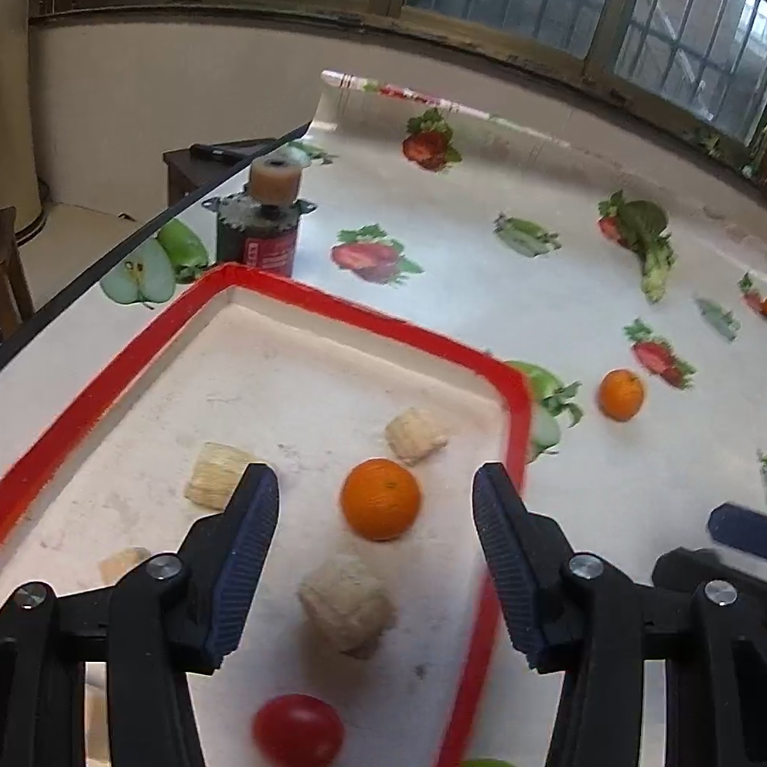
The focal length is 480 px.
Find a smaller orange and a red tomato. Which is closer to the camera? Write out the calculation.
Smaller orange: pixel (379, 499), depth ≈ 19.4 cm
Red tomato: pixel (297, 730), depth ≈ 11.9 cm
Comparison: 11.9 < 19.4
Closer: red tomato
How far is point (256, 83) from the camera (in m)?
1.29
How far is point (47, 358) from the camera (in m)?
0.22
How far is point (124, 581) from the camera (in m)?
0.07
